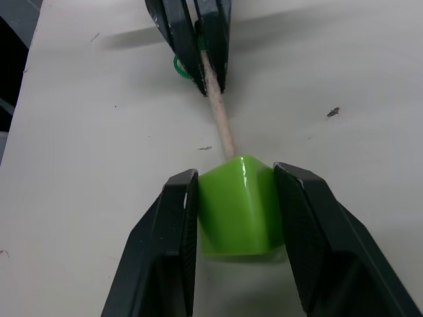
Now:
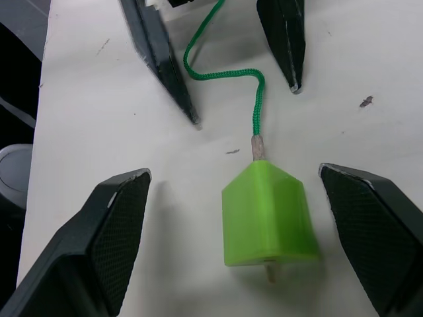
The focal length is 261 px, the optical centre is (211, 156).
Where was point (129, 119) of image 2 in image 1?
[109, 110]
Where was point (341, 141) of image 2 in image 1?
[306, 146]
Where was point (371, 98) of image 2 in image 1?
[337, 109]
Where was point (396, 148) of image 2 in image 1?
[355, 156]
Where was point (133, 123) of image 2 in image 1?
[113, 114]
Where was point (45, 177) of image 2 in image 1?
[18, 160]
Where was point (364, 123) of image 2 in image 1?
[329, 131]
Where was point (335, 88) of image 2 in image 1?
[306, 98]
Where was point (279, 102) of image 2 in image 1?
[253, 106]
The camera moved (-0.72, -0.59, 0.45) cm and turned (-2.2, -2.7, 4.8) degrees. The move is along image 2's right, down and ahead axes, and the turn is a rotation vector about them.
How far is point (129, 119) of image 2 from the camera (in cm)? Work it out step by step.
Same point in image 1: (109, 110)
Lens distortion: small
With the camera's turn undone = (109, 110) rotated by (2.2, 2.7, -4.8) degrees = (118, 109)
Shift in x = 118 − 129 = -11 px
Pixels from centre = 118 − 211 = -93 px
Depth = (focal length × move right − pixels from centre × move ahead) ÷ shift = (261 × (-0.72) − (-93) × 0.45) ÷ (-11) = (-187.92 − (-41.85)) ÷ (-11) = -146.07 ÷ (-11) = 13.3 cm
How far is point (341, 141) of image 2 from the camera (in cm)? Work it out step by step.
Same point in image 1: (306, 146)
Lens distortion: small
With the camera's turn undone = (306, 146) rotated by (2.2, 2.7, -4.8) degrees = (319, 127)
Shift in x = 319 − 341 = -22 px
Pixels from centre = 319 − 211 = 108 px
Depth = (focal length × move right − pixels from centre × move ahead) ÷ shift = (261 × (-0.72) − 108 × 0.45) ÷ (-22) = (-187.92 − 48.6) ÷ (-22) = -236.52 ÷ (-22) = 10.8 cm
